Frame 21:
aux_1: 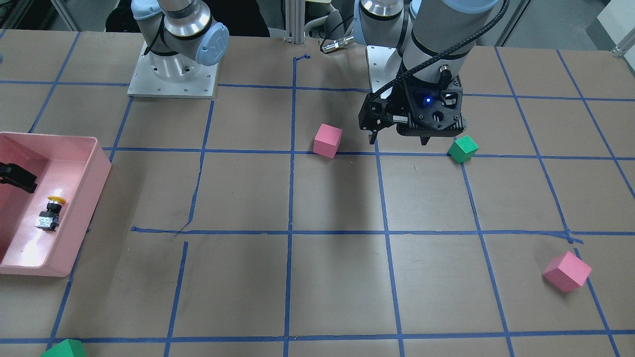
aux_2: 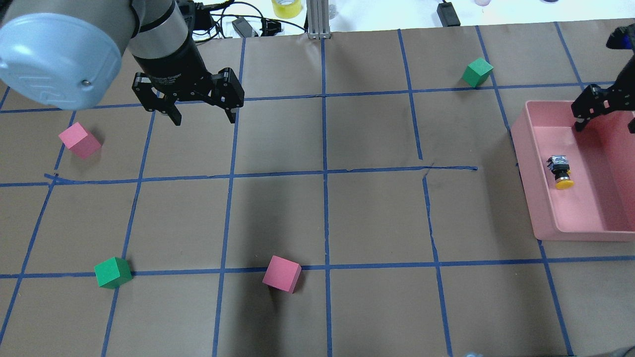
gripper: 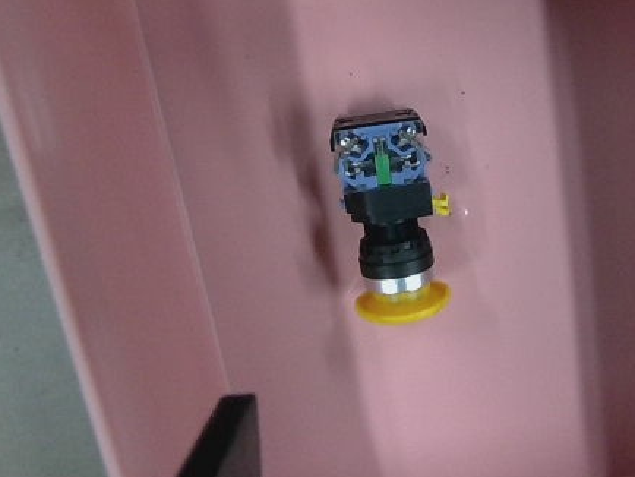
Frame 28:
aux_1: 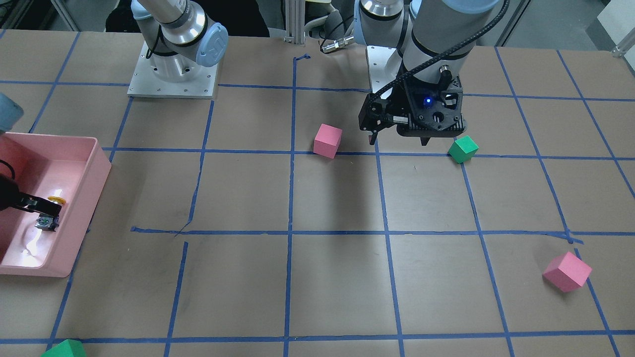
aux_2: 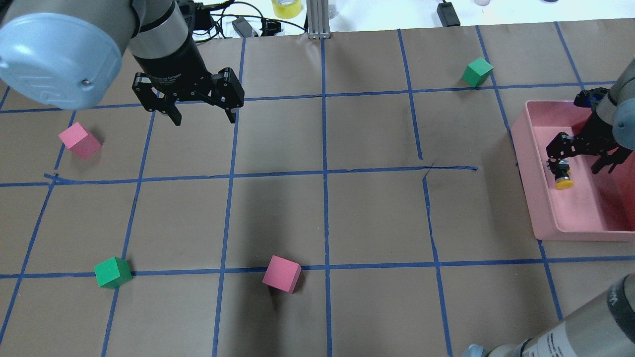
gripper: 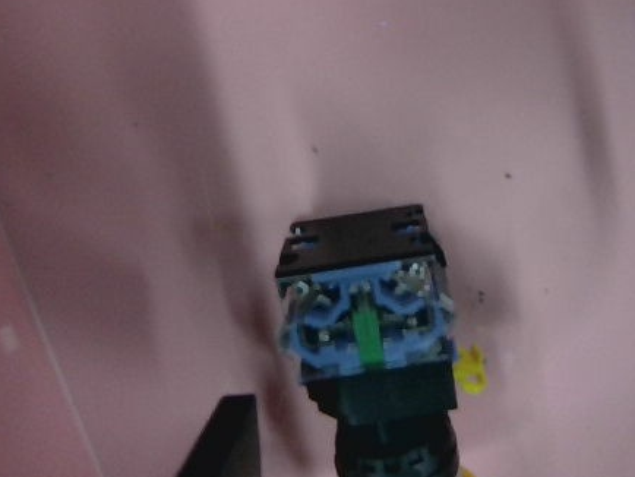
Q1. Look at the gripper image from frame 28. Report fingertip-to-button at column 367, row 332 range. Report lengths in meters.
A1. 0.04 m.

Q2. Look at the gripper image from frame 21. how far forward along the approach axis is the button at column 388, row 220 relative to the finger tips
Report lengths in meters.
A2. 0.09 m.

